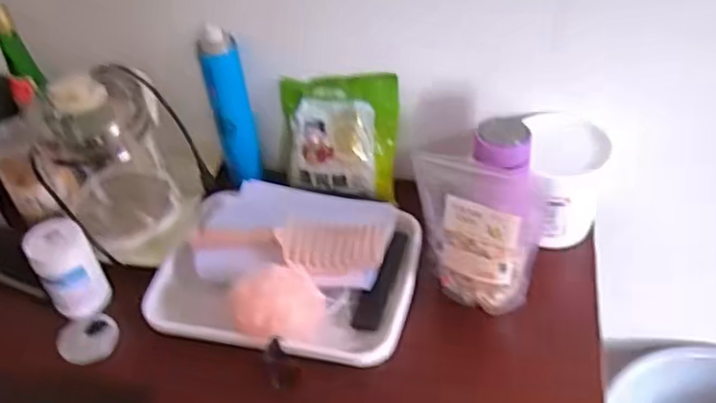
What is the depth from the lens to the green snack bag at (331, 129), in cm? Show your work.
Opposite edges: (341, 75), (341, 194)
Real size across the view: about 16.1 cm
Size in pixels = 194 - 75 = 119 px
Focal length: about 670 px
Distance = focal length * real size / size in pixels = 670 * 16.1 / 119 = 90.6 cm
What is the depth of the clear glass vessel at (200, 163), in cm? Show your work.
Opposite edges: (107, 64), (211, 190)
Real size across the view: about 21.0 cm
Size in pixels = sqrt((211 - 107)^2 + (190 - 64)^2) = 163 px
Distance = focal length * real size / size in pixels = 670 * 21.0 / 163 = 86.3 cm
